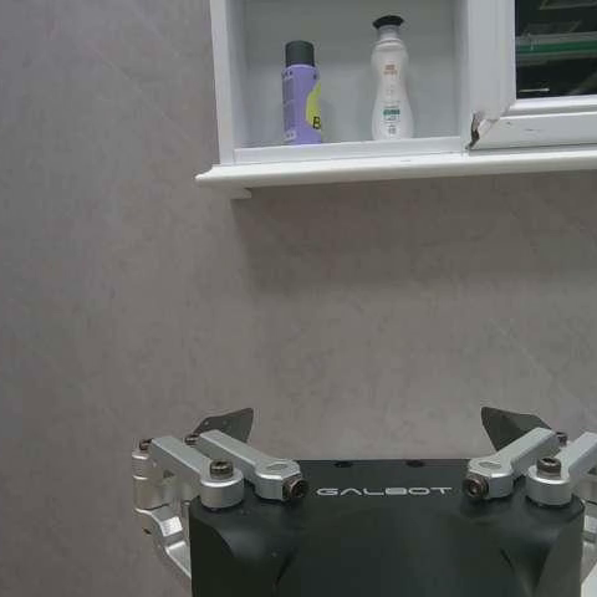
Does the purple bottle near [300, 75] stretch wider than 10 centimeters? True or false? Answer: false
